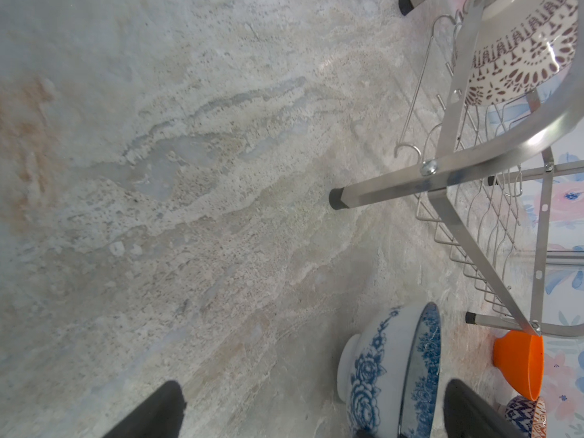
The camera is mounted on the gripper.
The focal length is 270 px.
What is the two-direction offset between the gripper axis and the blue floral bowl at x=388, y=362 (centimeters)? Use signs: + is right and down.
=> [4.5, 4.8]
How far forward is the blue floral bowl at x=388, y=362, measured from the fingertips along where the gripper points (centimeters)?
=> 5.1
